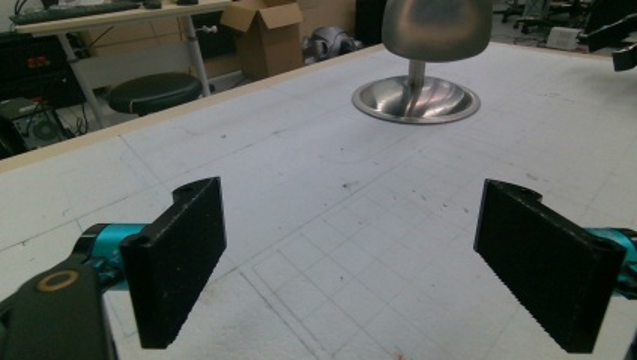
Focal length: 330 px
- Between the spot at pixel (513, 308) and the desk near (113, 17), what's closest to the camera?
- the spot at pixel (513, 308)
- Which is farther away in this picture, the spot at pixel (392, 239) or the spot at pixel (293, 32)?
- the spot at pixel (293, 32)
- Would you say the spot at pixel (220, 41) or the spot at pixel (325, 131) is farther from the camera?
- the spot at pixel (220, 41)
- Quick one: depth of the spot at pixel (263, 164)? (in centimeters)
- 29.1 cm
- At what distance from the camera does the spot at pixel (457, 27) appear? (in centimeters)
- 31.1 cm
